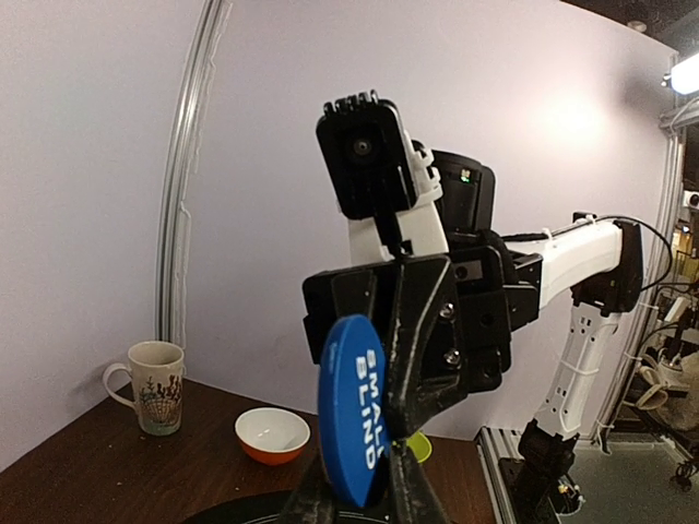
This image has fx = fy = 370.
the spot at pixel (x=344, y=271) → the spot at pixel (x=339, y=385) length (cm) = 10
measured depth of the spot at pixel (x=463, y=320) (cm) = 17
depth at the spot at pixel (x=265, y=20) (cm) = 64
